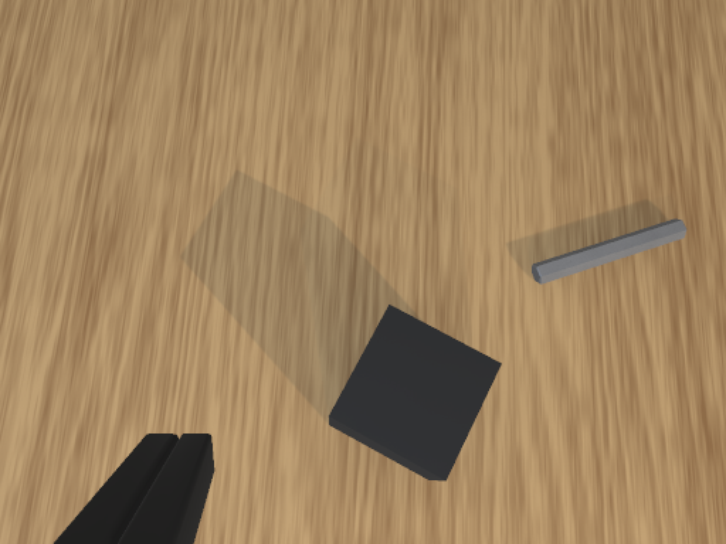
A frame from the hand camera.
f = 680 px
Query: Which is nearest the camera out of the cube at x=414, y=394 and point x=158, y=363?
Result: The cube at x=414, y=394.
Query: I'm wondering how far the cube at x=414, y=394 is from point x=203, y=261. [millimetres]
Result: ~117 mm.
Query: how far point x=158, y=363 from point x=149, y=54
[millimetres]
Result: ~151 mm.
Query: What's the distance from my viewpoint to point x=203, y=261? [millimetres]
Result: ~304 mm.
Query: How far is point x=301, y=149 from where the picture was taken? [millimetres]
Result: ~321 mm.
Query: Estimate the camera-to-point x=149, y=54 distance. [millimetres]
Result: ~332 mm.
